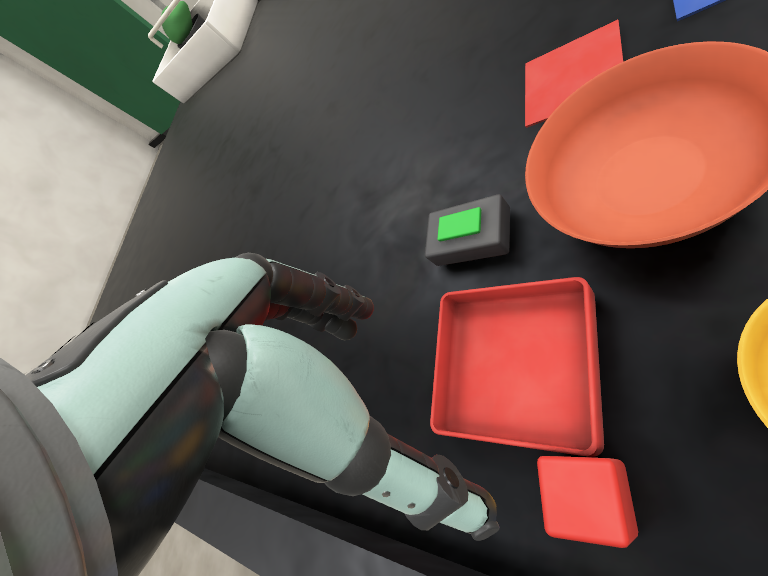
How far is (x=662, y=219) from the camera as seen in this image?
1.010 ft

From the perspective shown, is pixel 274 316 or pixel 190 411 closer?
pixel 190 411

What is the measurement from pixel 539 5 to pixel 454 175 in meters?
0.255

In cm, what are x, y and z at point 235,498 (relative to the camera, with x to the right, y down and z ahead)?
(-18.1, 25.6, 45.5)

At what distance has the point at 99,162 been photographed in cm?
460.7

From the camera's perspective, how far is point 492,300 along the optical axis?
0.384 m

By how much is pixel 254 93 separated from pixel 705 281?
1.153m

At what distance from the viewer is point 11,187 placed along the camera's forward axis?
155.94 inches

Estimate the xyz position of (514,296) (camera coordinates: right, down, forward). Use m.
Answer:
(0.128, 0.008, 0.368)

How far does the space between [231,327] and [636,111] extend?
0.413 meters

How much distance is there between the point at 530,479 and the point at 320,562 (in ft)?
0.688

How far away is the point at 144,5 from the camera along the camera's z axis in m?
3.236

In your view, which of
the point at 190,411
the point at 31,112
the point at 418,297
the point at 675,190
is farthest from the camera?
the point at 31,112

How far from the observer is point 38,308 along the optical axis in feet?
13.187

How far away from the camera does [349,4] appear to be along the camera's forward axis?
88.1cm

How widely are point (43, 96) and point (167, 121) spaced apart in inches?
119.28

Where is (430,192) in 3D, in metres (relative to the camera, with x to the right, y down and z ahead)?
(0.062, -0.128, 0.500)

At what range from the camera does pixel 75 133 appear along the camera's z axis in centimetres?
445.0

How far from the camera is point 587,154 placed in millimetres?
365

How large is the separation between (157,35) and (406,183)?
2266mm

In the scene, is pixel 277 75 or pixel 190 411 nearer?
pixel 190 411

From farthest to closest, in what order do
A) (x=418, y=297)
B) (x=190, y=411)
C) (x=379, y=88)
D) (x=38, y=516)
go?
1. (x=379, y=88)
2. (x=418, y=297)
3. (x=190, y=411)
4. (x=38, y=516)

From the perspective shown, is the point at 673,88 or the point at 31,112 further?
the point at 31,112
